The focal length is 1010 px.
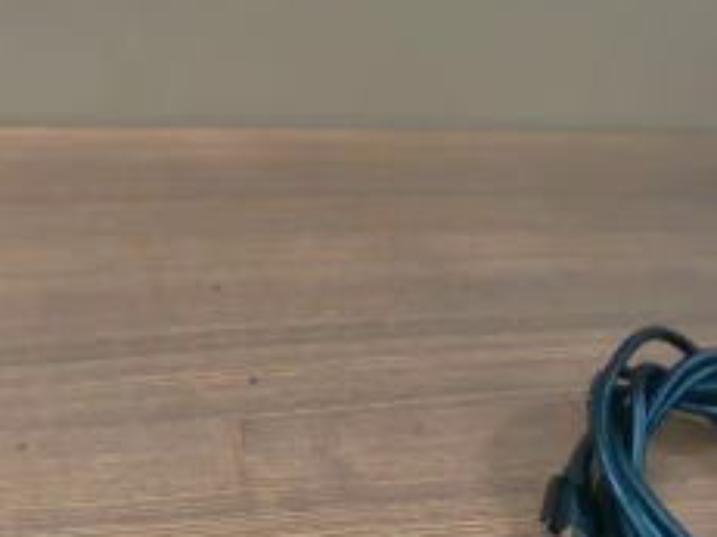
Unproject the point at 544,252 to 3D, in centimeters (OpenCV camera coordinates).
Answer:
(9.8, -0.8, 54.2)

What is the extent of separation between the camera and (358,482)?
37.0 cm

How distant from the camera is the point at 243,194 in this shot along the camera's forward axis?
0.554 m

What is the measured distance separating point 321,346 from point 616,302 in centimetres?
15.8

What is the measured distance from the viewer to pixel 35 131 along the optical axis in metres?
0.592

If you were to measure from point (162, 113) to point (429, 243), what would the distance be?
0.654ft

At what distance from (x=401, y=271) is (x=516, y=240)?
7.8 centimetres

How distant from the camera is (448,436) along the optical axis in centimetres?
40.0

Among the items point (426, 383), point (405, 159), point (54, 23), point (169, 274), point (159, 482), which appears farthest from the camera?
point (405, 159)

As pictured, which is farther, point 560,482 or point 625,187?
point 625,187

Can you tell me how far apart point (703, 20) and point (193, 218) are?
1.232 feet

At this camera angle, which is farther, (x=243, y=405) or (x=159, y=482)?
(x=243, y=405)

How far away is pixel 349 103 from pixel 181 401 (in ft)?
1.000

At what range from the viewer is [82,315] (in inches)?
17.24

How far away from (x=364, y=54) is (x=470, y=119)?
8.9 centimetres

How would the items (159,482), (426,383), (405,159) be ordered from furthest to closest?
(405,159) > (426,383) > (159,482)

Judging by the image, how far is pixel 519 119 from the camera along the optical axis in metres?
0.685

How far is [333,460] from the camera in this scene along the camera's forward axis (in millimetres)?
378

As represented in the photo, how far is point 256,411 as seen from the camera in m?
0.397

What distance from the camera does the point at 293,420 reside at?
39.4cm

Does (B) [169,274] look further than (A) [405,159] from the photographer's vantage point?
No

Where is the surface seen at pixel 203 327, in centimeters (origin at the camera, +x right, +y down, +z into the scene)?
(-6.9, 2.6, 44.1)

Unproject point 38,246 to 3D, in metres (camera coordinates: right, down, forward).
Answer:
(-0.156, -0.011, 0.482)
